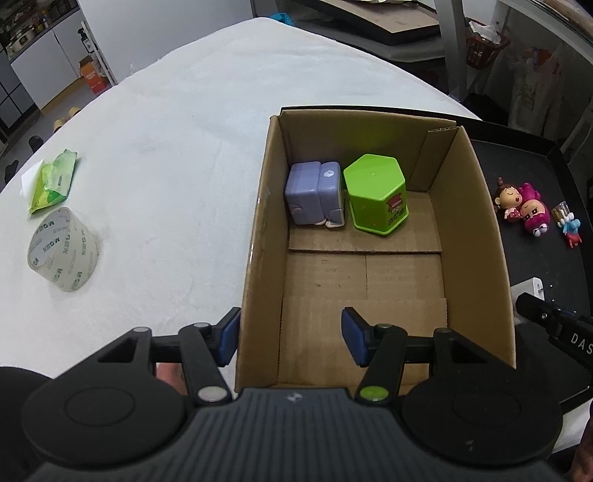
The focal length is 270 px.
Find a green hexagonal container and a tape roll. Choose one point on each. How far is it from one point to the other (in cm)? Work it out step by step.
Green hexagonal container: at (375, 183), depth ≈ 19.8 cm
Tape roll: at (62, 248), depth ≈ 20.7 cm
Offset across the image ≈ 30.2 cm
Depth offset = 20.7 − 19.8 = 0.9 cm
Straight-line distance = √(offset across the image² + depth offset²) = √(30.2² + 0.9²) = 30.2 cm
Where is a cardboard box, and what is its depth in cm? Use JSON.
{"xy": [439, 271], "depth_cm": 21.8}
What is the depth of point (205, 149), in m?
0.313
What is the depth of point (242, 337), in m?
0.125
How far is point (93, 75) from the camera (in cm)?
127.8
